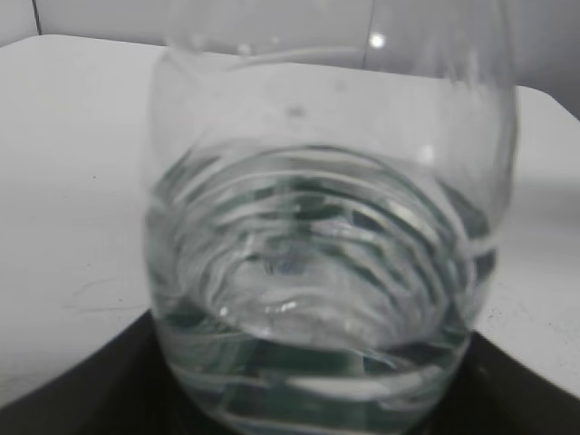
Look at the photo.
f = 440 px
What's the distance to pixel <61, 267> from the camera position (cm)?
Roughly 19.2 cm
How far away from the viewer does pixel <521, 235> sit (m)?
Roughly 0.224 m
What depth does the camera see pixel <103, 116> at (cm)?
Roughly 32.7 cm
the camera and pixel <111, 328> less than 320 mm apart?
Yes
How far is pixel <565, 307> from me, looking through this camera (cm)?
Roughly 18.3 cm
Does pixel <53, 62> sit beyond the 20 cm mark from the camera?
Yes
